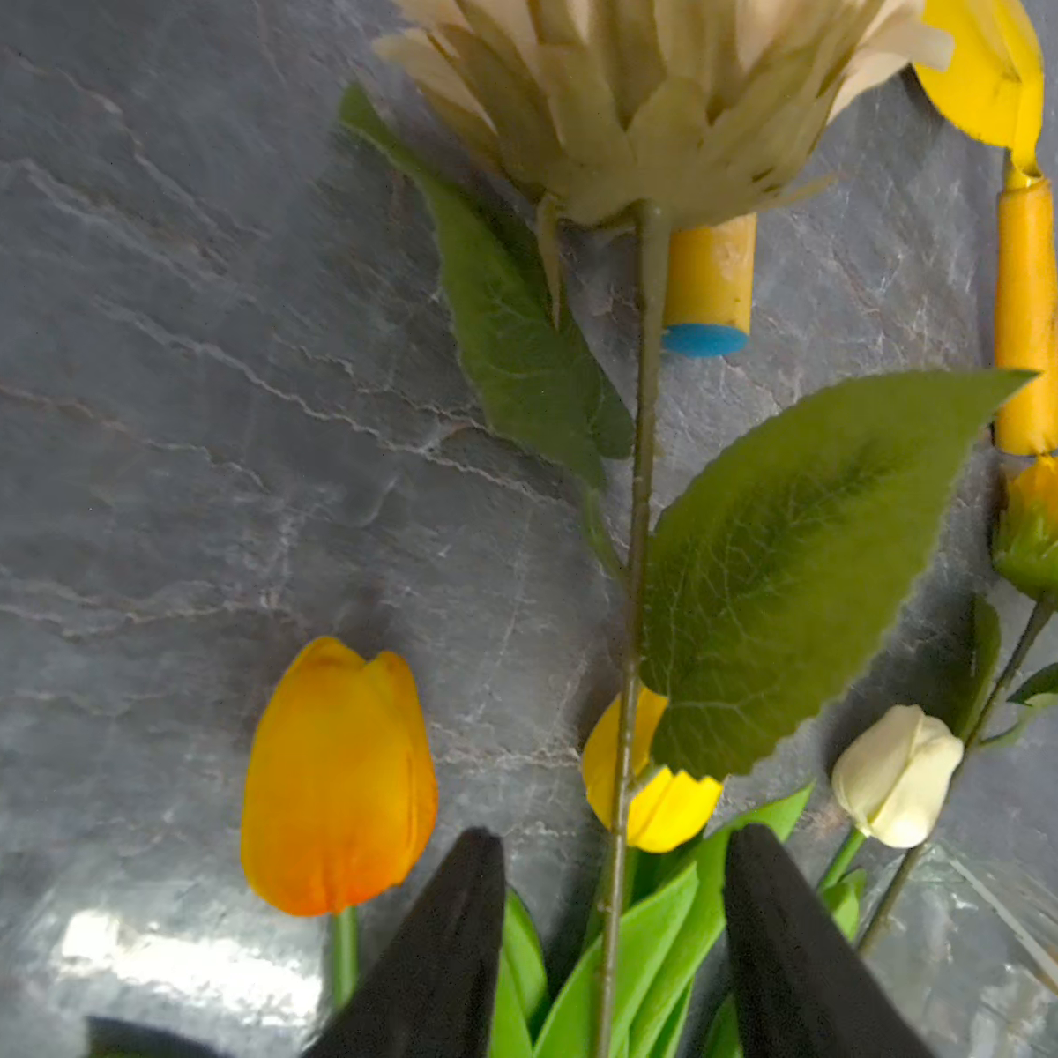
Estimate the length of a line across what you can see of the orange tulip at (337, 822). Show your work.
Physical span ≈ 3.4 cm
Edges: (243, 799), (427, 845)
Span in pixels = sqrt((427 - 243)^2 + (845 - 799)^2) = 190 px
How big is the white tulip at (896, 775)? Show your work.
Physical span ≈ 4.6 cm
Edges: (860, 833), (933, 716)
Span in pixels = sqrt((933 - 860)^2 + (833 - 716)^2) = 138 px
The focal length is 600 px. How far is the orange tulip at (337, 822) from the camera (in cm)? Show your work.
Depth = focal length * physical span / span in pixels = 600 * 3.4 / 190 = 10.7 cm
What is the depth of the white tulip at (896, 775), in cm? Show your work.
Depth = focal length * physical span / span in pixels = 600 * 4.6 / 138 = 20.0 cm
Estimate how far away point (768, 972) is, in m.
0.065
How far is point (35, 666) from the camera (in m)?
0.103
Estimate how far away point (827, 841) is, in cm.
22.6
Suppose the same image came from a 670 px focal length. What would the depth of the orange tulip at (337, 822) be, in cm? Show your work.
Depth = focal length * physical span / span in pixels = 670 * 3.4 / 190 = 12.0 cm
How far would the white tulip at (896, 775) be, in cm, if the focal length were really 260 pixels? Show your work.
Depth = focal length * physical span / span in pixels = 260 * 4.6 / 138 = 8.7 cm
